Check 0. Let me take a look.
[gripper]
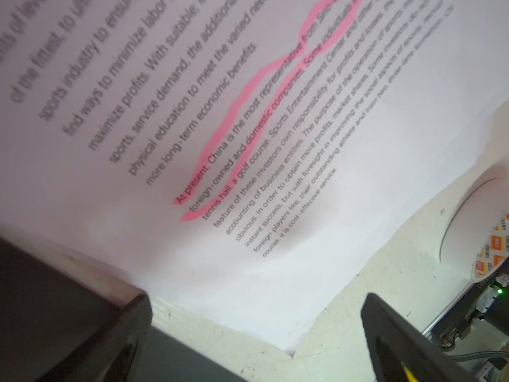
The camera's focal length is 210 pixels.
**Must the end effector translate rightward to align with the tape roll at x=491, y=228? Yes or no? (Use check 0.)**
yes

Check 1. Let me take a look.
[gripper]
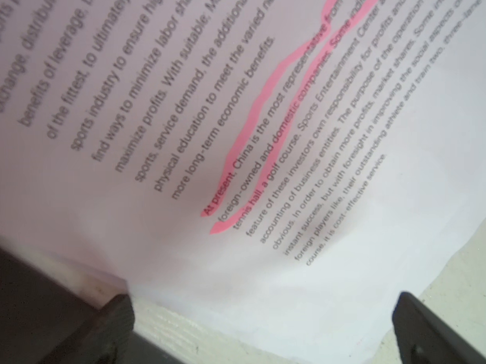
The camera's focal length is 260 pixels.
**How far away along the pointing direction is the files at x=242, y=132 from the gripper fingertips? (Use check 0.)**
2.3 centimetres

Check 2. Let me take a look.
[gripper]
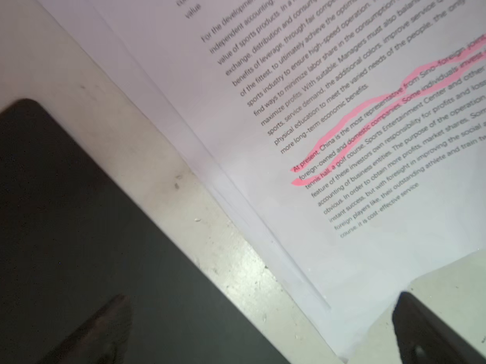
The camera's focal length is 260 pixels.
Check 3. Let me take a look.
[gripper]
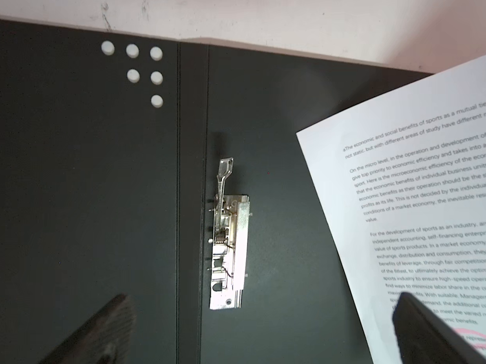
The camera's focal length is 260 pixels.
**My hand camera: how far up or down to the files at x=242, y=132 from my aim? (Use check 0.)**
6.8 centimetres up

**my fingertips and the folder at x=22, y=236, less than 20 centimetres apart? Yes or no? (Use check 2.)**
yes

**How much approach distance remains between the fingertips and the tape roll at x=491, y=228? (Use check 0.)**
7.5 centimetres

